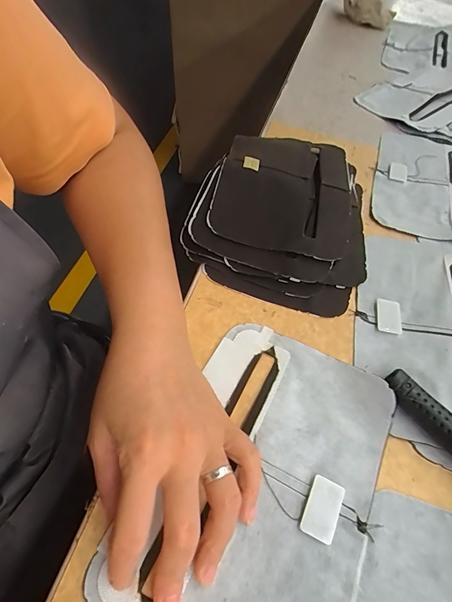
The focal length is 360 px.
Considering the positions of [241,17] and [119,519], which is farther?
[241,17]

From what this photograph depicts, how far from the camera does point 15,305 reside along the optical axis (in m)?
0.184

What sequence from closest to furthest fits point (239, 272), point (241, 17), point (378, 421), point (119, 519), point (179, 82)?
point (119, 519), point (378, 421), point (239, 272), point (241, 17), point (179, 82)

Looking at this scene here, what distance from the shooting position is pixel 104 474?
0.657ft

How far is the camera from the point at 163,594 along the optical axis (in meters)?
0.178

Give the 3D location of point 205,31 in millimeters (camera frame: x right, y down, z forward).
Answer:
(-66, -854, 1142)

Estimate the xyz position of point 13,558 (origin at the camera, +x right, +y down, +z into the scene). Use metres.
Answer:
(-0.148, 0.180, 0.252)

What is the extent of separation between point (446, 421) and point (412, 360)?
5.1cm

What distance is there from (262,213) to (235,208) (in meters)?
0.025

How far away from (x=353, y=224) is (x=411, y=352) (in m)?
0.133

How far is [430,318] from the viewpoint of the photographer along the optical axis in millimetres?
292

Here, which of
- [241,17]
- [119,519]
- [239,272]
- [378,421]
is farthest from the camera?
[241,17]

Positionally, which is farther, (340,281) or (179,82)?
(179,82)

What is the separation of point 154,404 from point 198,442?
32mm

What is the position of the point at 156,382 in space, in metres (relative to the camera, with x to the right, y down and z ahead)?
(-0.039, 0.046, 0.203)

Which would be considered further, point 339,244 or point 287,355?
point 339,244

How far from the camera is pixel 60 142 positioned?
24.5 cm

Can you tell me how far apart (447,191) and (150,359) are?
36.5 cm

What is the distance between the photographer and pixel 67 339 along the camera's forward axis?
0.357m

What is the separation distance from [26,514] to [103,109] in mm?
302

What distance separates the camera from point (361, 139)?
1.519 ft

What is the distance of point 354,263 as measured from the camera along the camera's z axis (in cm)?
32.2

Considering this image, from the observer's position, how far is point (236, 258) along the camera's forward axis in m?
0.313
